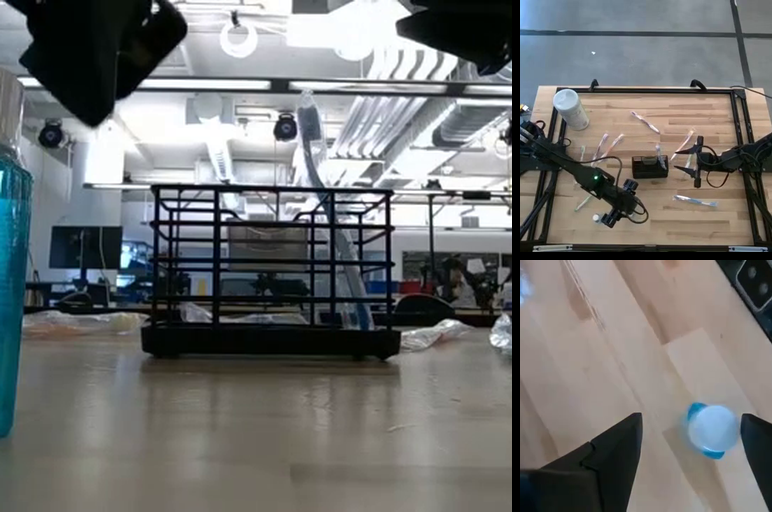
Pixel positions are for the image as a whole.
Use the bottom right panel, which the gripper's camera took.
**How far do I shift left or right to line up with the small blue bottle seen at (712, 430)? In cm, please.**
Right by 1.2 cm.

**Compute the up-down displacement of the small blue bottle seen at (712, 430) from the gripper's pointing axis in the tool frame. In cm, please.**
Down by 0.7 cm.

**How far forward until the jaws are level with the small blue bottle seen at (712, 430)? In cm, please.**
0.9 cm.

